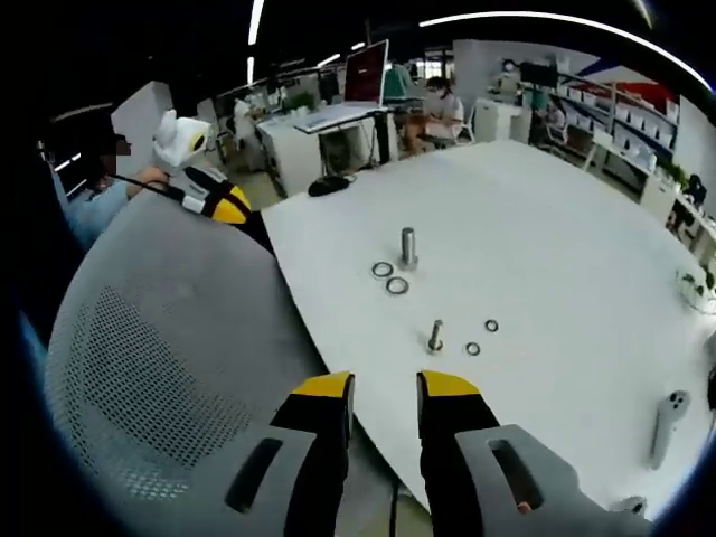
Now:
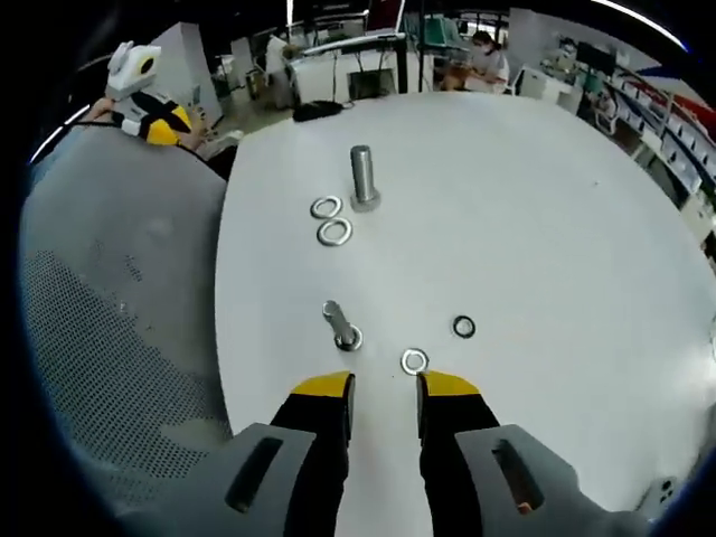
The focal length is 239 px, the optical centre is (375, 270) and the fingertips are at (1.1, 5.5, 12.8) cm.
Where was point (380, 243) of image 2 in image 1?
[429, 288]
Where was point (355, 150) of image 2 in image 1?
[404, 232]
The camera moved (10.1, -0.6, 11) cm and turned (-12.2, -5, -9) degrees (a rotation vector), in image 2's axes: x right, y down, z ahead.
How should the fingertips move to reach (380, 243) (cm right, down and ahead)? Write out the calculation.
Same point in image 1: (429, 288)
Lens distortion: small
With the camera's turn undone = (429, 288) rotated by (12.2, 5, 9) degrees = (452, 247)
Parallax in x = 452 − 380 = 72 px
Pixels from centre = 452 − 375 = 77 px
Depth = (focal length × move right − pixels from centre × move ahead) / parallax = (239 × 10.1 − 77 × 11) / 72 = (2413.9 − 847) / 72 = 1566.9 / 72 = 21.8 cm
Right of the camera = (x − centre x) × depth / focal length = (380 − 375) × 21.8 / 239 = 0.5 cm
Down from the camera = (y − centre y) × depth / focal length = (243 − 270) × 21.8 / 239 = -2.5 cm
From the fingertips = (right, down, depth) − fingertips = (0.5, -2.5, 21.8) − (1.1, 5.5, 12.8) = (-0.6, -8.0, 9.0) cm
Between the fingers? no
